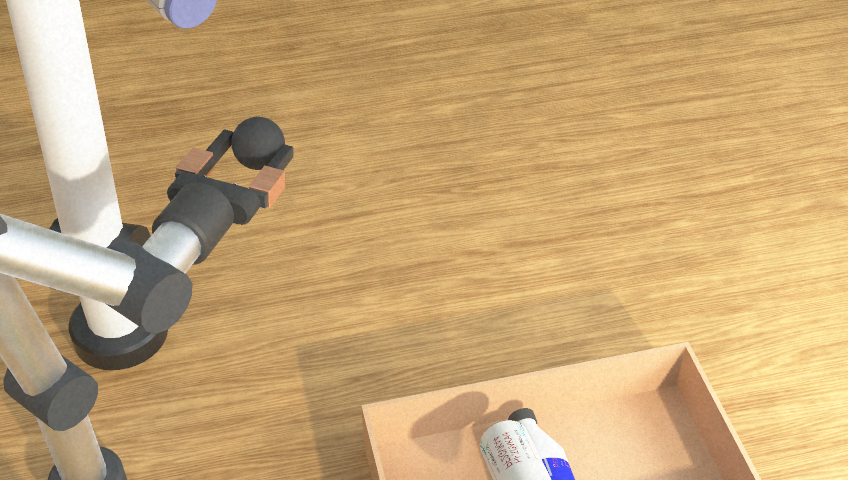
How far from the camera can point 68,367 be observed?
1.091 m

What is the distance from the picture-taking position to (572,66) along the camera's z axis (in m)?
1.790

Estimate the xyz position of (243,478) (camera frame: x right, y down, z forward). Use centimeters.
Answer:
(-20.0, 26.4, 125.0)

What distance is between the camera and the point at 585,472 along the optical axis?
125.0 centimetres

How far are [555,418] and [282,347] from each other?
0.343 metres

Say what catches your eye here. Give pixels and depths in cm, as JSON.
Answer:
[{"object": "ball", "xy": [256, 142], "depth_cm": 117.8}]

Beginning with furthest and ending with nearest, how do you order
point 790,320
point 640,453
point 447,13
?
point 447,13, point 790,320, point 640,453

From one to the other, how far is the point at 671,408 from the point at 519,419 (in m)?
0.193

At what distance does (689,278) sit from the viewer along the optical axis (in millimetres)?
1462

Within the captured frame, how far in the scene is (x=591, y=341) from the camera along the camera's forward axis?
1.388m

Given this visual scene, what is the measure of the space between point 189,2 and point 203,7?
25mm

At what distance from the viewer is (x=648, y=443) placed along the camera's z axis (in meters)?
1.277

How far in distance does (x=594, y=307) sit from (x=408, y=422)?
31.0 centimetres

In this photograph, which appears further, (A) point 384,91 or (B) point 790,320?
(A) point 384,91

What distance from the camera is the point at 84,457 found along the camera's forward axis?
1161 mm

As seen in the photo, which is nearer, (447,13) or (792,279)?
(792,279)

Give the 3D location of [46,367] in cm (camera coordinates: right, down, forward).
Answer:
(-35.2, 11.9, 105.3)

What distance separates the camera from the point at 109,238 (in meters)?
1.253
